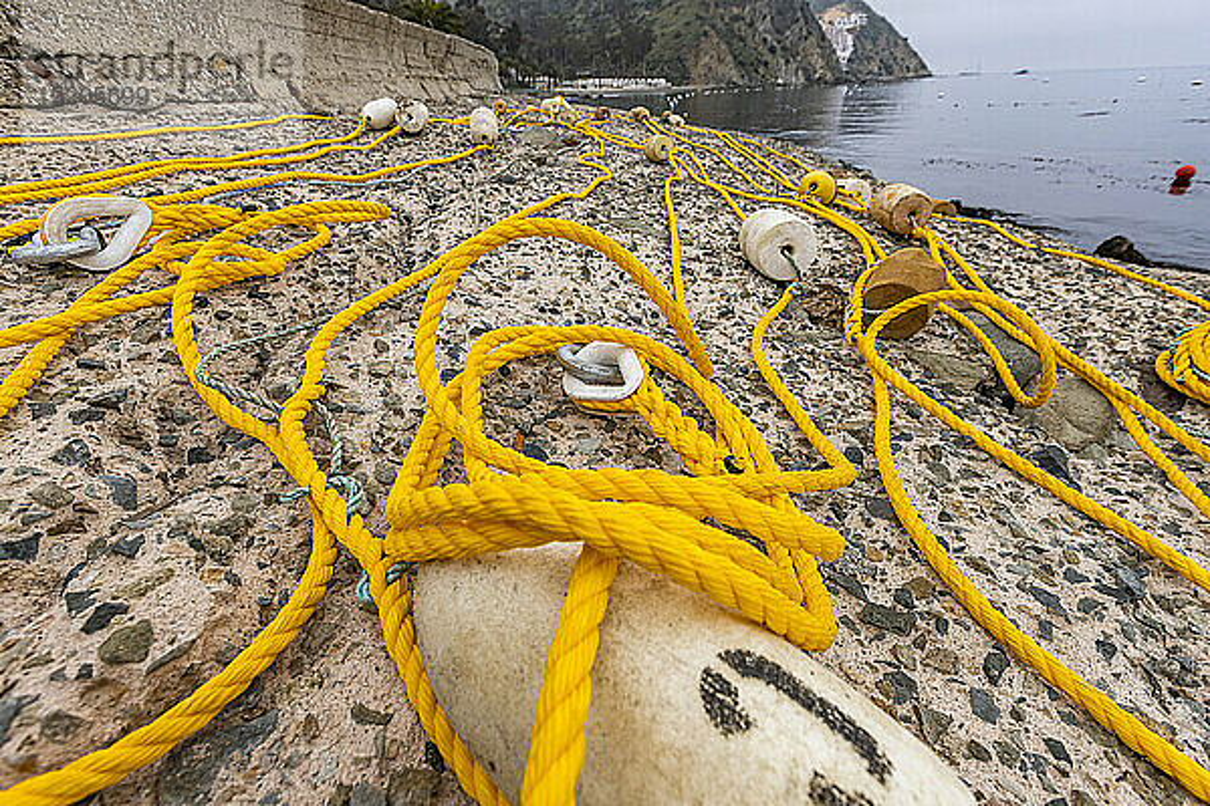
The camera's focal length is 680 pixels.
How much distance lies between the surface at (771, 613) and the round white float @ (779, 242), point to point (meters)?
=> 0.856 meters
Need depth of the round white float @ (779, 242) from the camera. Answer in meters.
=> 1.170 meters
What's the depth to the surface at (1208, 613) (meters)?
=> 0.654 meters
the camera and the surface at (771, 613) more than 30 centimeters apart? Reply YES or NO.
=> YES
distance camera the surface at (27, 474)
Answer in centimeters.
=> 57.4 centimeters
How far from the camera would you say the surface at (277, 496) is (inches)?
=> 24.4 inches
